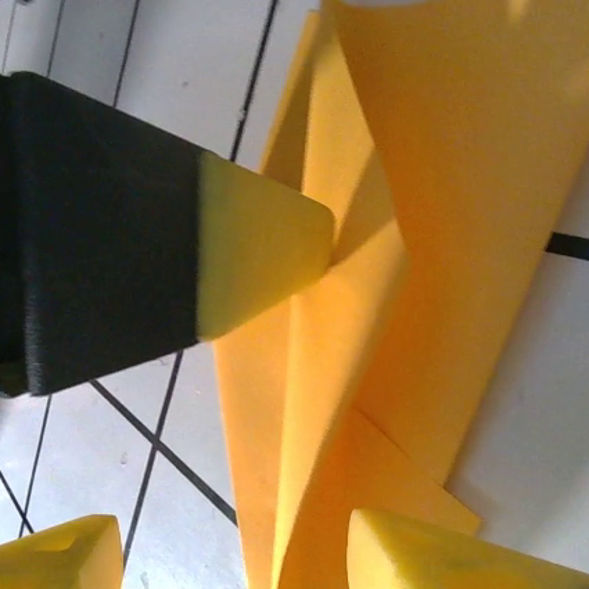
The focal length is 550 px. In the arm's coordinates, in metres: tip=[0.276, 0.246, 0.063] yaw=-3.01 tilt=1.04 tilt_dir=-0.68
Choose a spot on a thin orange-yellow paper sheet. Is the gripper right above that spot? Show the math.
Thin orange-yellow paper sheet: pixel (437, 121)
Going straight down, the gripper lands at: (404, 515)
Error right in the image ~ 0.021 m
Error up in the image ~ 0.089 m
Image right, in the arm's axes = (cos(yaw), sin(yaw)) = (cos(-3.01), sin(-3.01)) = (-0.991, -0.131)
Image up, in the arm's axes = (-sin(yaw), cos(yaw)) = (0.131, -0.991)
Move = error right * image right + error up * image up = 0.021 * (-0.991, -0.131) + 0.089 * (0.131, -0.991) = (-0.009, -0.091) m
Target = tip + move = (0.276, 0.246) + (-0.009, -0.091) = (0.267, 0.155) m
Distance to move = sqrt((-0.009)**2 + (-0.091)**2) = 0.091 m
Lined up (within 0.02 m)? 0.091 >= 0.02, so no
